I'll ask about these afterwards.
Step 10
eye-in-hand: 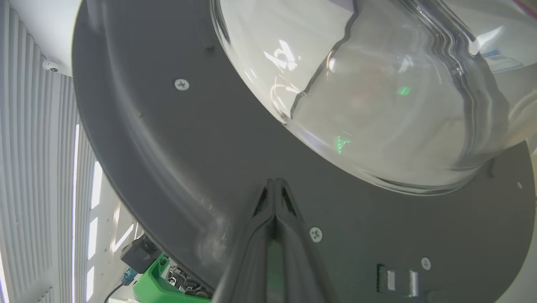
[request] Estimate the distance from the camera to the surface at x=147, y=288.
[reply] Approx. 40.3 centimetres.
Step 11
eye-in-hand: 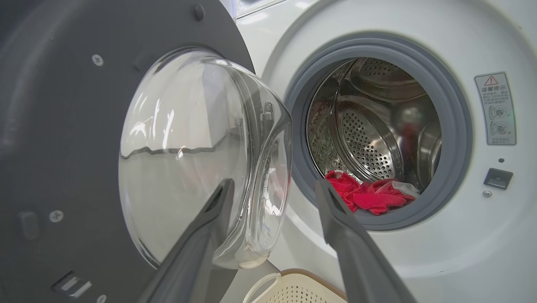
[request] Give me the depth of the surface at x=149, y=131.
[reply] Approx. 17.4 centimetres.
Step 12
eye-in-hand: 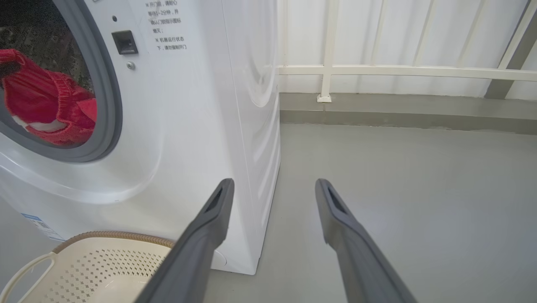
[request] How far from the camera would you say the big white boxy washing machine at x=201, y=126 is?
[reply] Approx. 22.8 centimetres.
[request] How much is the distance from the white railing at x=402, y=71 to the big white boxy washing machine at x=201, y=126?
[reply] Approx. 108.8 centimetres.
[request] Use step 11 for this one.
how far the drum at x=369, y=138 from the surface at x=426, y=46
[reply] Approx. 47.3 centimetres.
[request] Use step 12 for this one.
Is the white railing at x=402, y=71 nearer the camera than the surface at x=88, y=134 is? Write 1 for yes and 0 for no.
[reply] 0
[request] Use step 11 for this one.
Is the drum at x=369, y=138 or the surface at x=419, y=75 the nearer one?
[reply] The surface at x=419, y=75.
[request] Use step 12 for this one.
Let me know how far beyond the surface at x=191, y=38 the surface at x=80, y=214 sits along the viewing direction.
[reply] Approx. 23.7 centimetres.
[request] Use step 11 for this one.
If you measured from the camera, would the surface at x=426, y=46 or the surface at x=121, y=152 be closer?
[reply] The surface at x=121, y=152.
